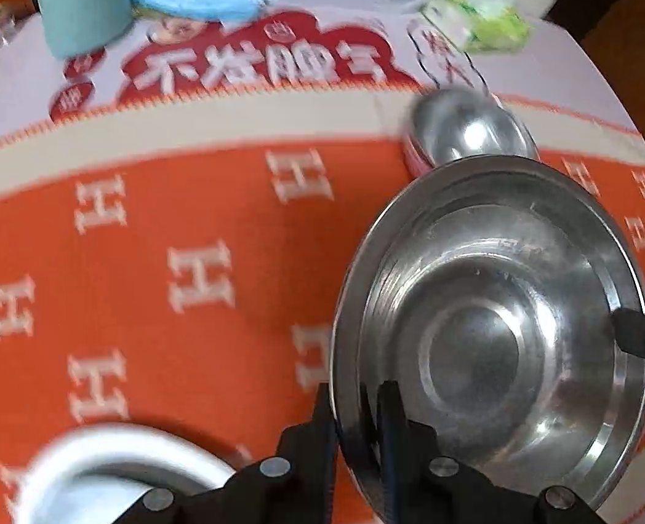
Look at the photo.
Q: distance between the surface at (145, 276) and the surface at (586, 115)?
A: Taking depth into account, the surface at (145, 276) and the surface at (586, 115) are 24.3 inches apart.
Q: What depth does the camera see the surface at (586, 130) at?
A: The surface at (586, 130) sits 17.1 inches from the camera.
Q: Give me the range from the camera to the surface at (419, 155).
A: In camera coordinates, the surface at (419, 155) has a depth of 10.9 inches.
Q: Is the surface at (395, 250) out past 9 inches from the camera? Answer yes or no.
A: No.
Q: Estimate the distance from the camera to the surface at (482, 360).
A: The surface at (482, 360) sits 6.1 inches from the camera.
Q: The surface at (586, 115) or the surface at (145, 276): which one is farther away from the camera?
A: Looking at the surface at (586, 115) and the surface at (145, 276), the one further back is the surface at (586, 115).
